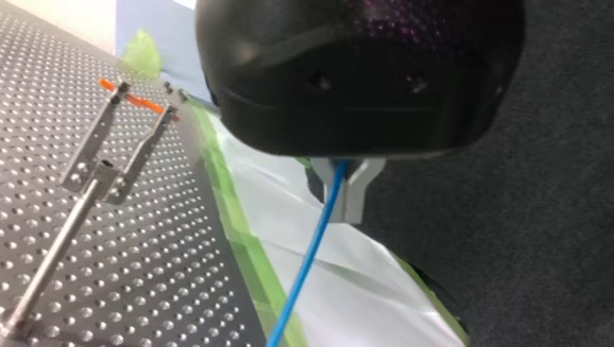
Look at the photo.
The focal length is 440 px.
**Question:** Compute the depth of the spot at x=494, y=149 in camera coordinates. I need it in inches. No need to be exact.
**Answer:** About 30 inches.

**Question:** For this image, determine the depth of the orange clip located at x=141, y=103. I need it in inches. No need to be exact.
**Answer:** About 9 inches.

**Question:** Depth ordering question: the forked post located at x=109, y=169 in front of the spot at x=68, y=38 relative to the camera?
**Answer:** Yes.

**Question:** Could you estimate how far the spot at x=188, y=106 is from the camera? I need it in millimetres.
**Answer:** About 813 millimetres.

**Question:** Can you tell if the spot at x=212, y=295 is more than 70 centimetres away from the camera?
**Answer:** No.

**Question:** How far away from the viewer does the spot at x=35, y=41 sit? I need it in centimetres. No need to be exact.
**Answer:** About 63 centimetres.

